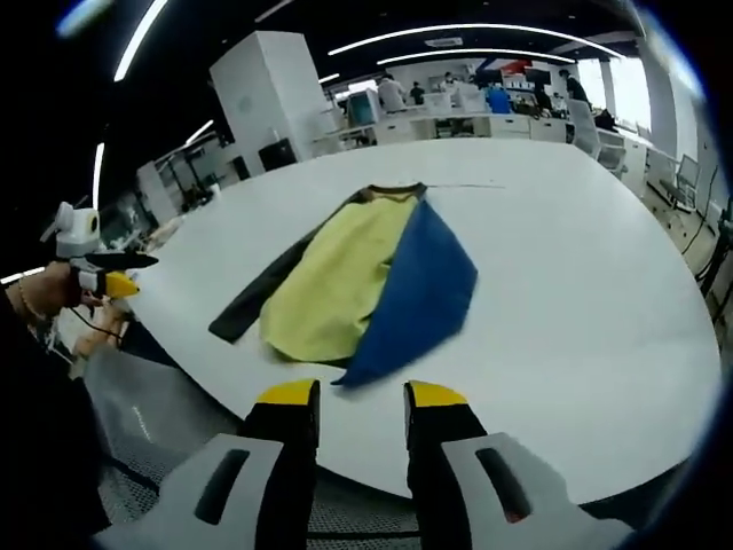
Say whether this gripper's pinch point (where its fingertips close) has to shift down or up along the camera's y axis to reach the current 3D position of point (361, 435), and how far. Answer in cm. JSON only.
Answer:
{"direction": "down", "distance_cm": 8.4}

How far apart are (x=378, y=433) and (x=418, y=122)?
2735mm

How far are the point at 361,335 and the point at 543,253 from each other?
27.9 cm

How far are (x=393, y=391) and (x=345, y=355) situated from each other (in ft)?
0.200

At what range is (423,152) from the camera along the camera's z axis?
31.08 inches

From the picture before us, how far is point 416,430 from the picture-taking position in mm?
67

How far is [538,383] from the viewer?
0.161 meters

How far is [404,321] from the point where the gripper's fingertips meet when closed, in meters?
0.118

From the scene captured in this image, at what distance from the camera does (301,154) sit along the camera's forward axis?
2.646m

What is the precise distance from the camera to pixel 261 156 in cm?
251.9

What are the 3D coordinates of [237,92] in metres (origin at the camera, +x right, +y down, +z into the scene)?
(-1.624, -2.422, 2.192)

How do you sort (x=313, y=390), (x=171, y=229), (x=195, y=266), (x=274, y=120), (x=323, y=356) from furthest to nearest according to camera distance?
(x=274, y=120) > (x=171, y=229) > (x=195, y=266) > (x=323, y=356) > (x=313, y=390)

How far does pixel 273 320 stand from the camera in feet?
0.894

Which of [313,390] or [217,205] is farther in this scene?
[217,205]

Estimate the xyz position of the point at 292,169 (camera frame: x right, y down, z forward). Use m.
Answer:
(-0.371, -0.582, 1.190)

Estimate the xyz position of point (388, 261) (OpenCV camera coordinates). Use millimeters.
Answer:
(35, -19, 309)

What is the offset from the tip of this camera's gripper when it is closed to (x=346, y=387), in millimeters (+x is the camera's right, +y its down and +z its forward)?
(-26, 55, 94)

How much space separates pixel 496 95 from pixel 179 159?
693.9cm

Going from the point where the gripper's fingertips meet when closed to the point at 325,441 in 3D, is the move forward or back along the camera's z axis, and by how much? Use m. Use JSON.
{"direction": "forward", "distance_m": 0.054}

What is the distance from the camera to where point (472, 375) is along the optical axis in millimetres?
194

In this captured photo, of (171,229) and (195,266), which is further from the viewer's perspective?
(171,229)

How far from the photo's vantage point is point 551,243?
0.284m

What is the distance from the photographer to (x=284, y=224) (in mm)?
593

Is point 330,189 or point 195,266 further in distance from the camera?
point 330,189

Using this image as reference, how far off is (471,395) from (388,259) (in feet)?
0.630

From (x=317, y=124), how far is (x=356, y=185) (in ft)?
9.216

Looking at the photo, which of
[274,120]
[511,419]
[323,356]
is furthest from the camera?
[274,120]
